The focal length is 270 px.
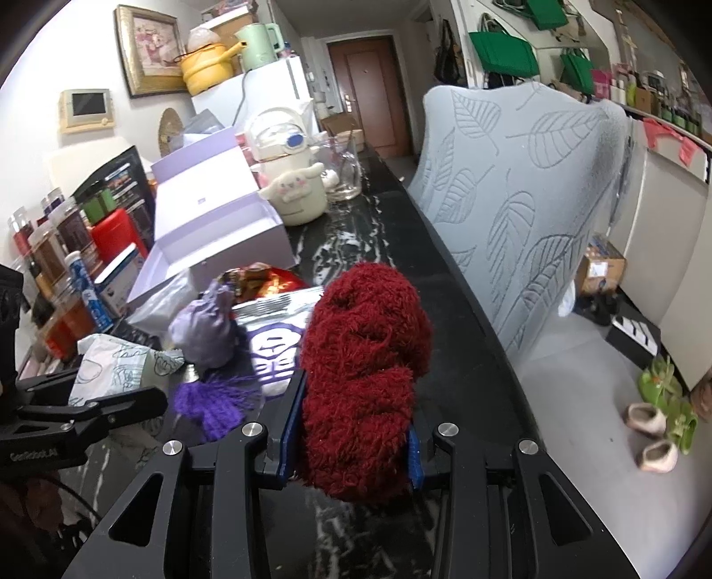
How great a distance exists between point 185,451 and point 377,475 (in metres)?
0.06

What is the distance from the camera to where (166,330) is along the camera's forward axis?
0.759 feet

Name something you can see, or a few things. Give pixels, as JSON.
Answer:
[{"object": "glass jug", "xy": [343, 173]}]

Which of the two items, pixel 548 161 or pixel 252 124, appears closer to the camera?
pixel 548 161

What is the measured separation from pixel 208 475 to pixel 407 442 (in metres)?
0.06

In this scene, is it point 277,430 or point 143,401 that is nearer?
point 277,430

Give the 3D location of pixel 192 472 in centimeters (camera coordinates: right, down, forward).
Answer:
(-4.7, 5.0, 6.1)

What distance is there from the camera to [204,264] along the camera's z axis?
0.28m

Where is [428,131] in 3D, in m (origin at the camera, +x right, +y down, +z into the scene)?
(0.165, -0.364, 0.480)

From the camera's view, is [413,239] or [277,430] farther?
[413,239]

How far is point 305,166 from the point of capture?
1.184 feet

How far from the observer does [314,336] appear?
4.53 inches

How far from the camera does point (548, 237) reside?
23.6 centimetres

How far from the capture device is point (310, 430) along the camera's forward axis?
85 millimetres

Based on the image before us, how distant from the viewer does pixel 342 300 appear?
12.1 centimetres

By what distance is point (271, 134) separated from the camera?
0.34m

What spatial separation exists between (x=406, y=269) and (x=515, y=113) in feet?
1.02

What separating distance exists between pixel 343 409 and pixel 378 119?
413.6 centimetres
